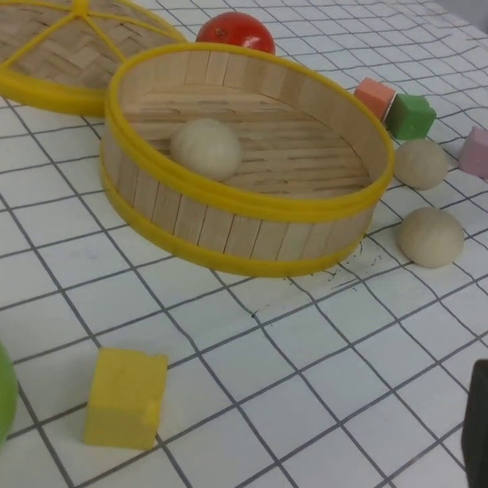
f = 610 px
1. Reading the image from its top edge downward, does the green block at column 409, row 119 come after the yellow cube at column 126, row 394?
no
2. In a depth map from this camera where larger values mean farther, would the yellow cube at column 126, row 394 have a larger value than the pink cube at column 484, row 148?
no
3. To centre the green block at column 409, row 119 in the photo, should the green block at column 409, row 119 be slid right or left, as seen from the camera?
left
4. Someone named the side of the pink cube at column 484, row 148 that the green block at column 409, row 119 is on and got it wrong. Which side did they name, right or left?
right
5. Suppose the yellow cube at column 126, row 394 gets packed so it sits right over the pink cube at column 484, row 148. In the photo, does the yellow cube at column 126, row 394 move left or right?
right
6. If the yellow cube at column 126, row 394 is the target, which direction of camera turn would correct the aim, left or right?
left
